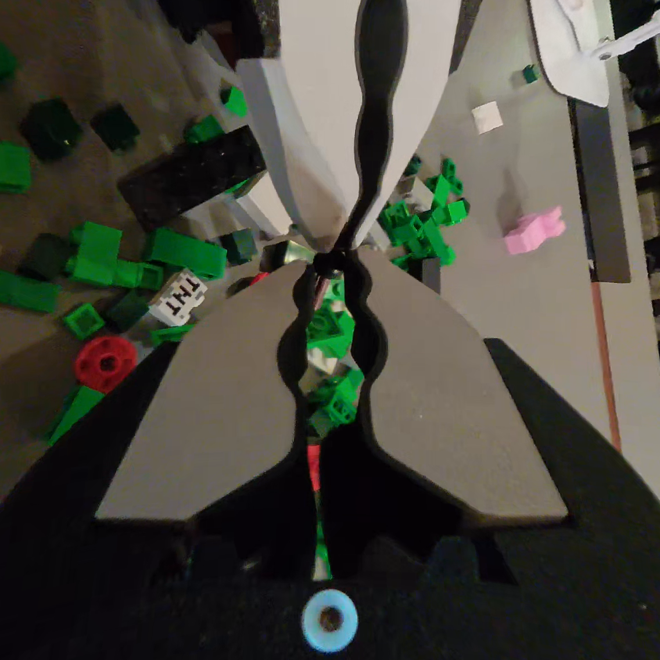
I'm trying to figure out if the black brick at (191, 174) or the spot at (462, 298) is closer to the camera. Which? the black brick at (191, 174)
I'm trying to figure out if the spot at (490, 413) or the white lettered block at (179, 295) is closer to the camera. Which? the spot at (490, 413)
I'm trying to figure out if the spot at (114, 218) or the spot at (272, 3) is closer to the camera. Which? the spot at (272, 3)
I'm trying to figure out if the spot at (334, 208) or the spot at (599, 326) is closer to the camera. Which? the spot at (334, 208)
